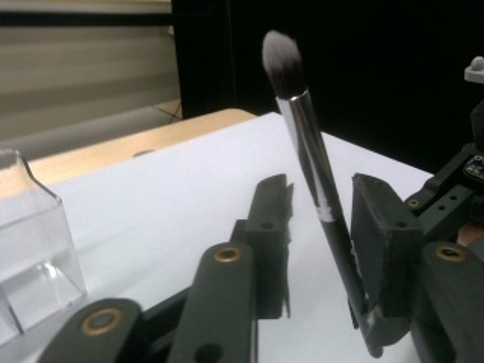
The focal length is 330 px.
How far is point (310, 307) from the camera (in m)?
0.26
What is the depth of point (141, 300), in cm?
24.8
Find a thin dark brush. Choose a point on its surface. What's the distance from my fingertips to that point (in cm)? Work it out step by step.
Where the fingertips would meet: at (317, 203), depth ≈ 11.4 cm
Thin dark brush: at (280, 53), depth ≈ 6.9 cm
Forward = object depth - fingertip depth = 6.9 - 11.4 = -4.5 cm
Right of the fingertips ≈ -1.1 cm
Down from the fingertips ≈ -3.4 cm
Straight-line distance = √(forward² + right² + down²) = √((-4.5)² + (-1.1)² + (-3.4)²) = 5.7 cm
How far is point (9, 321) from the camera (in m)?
0.20
